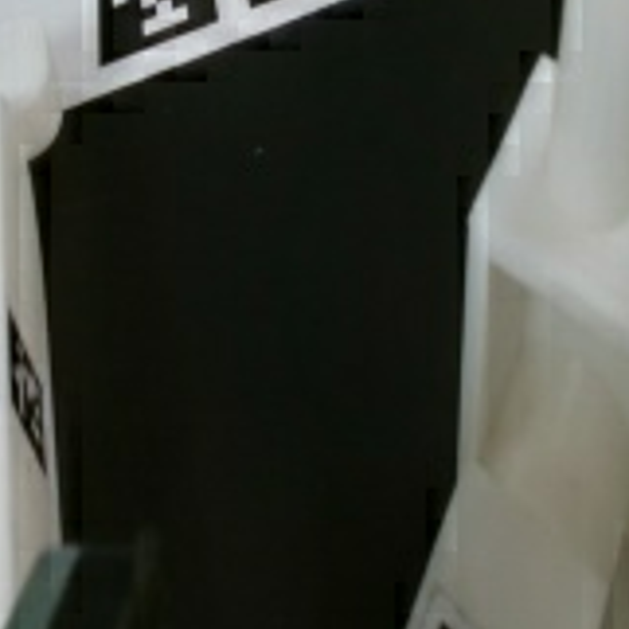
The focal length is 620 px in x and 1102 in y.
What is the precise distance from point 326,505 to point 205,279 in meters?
0.064

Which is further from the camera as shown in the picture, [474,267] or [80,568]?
[474,267]

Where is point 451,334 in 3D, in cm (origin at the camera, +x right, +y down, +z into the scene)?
(4.0, 0.3, 18.0)

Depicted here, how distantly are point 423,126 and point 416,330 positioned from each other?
5.4 cm

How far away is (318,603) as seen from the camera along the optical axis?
15.4cm

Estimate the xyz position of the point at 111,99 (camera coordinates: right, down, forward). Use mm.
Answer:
(-78, -47, 245)

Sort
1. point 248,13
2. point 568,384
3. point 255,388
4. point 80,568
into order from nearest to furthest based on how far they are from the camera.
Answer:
point 80,568 < point 568,384 < point 255,388 < point 248,13

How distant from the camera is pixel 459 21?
23.8 centimetres

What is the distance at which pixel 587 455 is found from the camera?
127 millimetres

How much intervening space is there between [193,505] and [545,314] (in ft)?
0.314

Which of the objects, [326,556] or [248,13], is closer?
[326,556]

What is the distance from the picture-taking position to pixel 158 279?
0.672ft

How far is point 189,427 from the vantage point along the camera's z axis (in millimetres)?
181

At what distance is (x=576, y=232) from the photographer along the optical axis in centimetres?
9.7

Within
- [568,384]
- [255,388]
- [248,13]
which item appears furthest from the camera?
[248,13]

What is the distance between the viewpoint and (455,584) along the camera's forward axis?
0.388 ft

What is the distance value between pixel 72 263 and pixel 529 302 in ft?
0.495

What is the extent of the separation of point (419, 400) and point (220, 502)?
5.6 cm

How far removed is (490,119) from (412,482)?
0.089 metres

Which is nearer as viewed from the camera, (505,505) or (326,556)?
(505,505)

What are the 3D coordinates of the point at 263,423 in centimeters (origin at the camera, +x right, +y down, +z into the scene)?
(-1.4, 1.7, 17.7)

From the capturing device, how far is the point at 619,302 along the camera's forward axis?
0.297 ft

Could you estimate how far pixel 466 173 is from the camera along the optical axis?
20.4 centimetres
